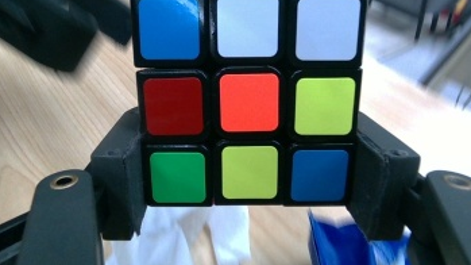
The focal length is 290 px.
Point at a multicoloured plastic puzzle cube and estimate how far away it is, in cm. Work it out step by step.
Location: (247, 50)
Edge pixels: (138, 95), (358, 95)
Apparent span = 358 - 138 = 220 px
Actual span ~ 5.7 cm
Distance = focal length * actual span / apparent span = 290 * 5.7 / 220 = 7.5 cm
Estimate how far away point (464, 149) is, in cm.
30.8
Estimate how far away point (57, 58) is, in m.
0.107
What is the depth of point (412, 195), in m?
0.066
